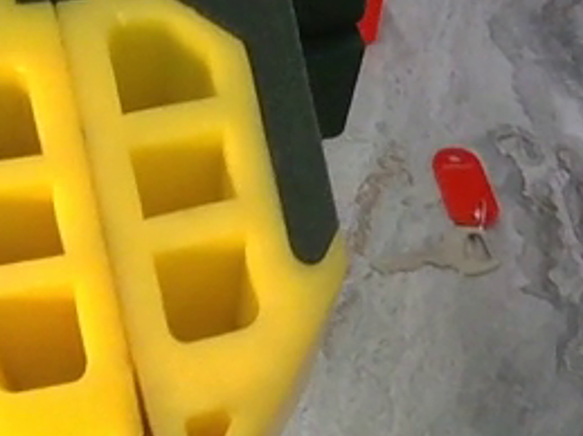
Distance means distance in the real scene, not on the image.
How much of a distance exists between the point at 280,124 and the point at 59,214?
26mm

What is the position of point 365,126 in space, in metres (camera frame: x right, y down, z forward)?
(0.034, -0.041, 0.423)

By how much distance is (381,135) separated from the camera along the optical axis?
420mm

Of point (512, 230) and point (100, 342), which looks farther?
point (512, 230)

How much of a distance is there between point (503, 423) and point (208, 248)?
0.250 m

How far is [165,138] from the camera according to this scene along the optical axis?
0.317ft

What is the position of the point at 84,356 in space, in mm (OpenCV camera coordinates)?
(-24, 16, 100)

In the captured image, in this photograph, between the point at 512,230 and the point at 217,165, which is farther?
the point at 512,230

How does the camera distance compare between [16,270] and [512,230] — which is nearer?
[16,270]

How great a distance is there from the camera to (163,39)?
101 mm

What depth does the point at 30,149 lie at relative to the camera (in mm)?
102

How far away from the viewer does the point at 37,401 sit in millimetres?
88

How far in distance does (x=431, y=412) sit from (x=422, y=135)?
0.150 meters

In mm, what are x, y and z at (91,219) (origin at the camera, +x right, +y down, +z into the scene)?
(-21, 0, 94)

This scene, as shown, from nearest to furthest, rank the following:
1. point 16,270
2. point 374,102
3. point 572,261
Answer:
1. point 16,270
2. point 572,261
3. point 374,102

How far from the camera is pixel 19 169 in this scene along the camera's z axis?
0.093 metres

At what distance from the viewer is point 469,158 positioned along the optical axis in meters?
0.411

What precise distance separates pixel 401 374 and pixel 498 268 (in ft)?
0.231

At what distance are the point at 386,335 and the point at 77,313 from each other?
257mm

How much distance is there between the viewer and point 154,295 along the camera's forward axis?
0.093m

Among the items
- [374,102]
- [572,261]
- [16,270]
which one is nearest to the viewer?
[16,270]

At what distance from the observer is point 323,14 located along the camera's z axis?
0.144m
